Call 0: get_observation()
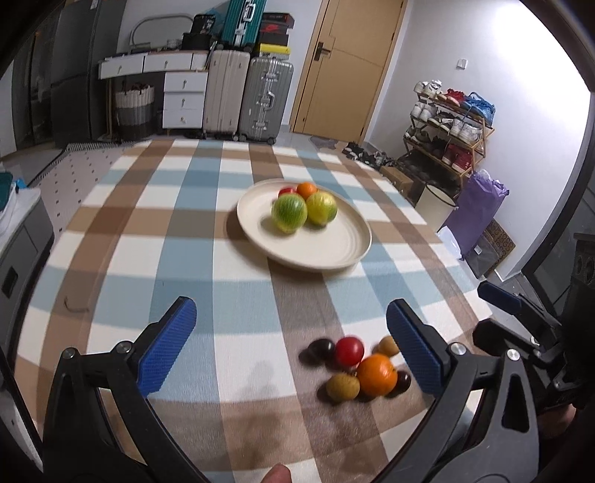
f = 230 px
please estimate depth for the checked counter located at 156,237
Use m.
0.256
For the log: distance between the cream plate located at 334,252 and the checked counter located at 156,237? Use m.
0.240
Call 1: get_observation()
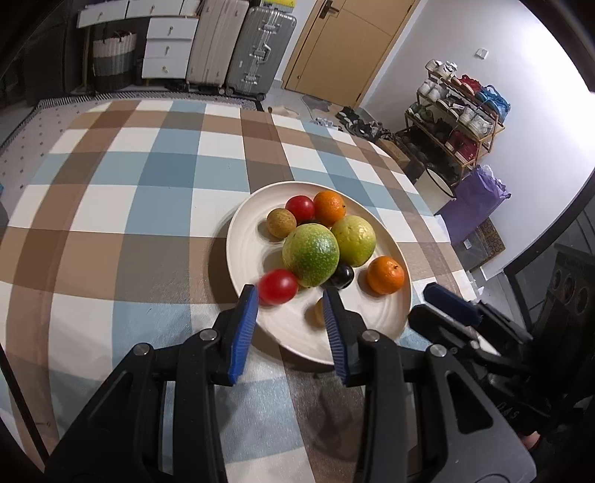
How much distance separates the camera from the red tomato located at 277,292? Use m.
0.165
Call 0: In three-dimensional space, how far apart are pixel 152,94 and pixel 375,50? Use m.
2.254
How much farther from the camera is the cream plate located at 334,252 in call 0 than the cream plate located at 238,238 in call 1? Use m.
0.118
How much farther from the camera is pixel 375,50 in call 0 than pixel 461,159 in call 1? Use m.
0.680
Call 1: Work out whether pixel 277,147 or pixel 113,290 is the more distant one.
pixel 277,147
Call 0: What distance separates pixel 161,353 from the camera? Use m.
0.070
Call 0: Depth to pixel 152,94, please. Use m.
1.354
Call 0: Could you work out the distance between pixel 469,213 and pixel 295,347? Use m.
1.434
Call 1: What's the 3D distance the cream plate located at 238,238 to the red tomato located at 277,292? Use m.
0.061
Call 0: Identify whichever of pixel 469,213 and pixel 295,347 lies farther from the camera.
pixel 469,213
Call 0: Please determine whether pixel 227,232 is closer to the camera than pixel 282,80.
Yes.
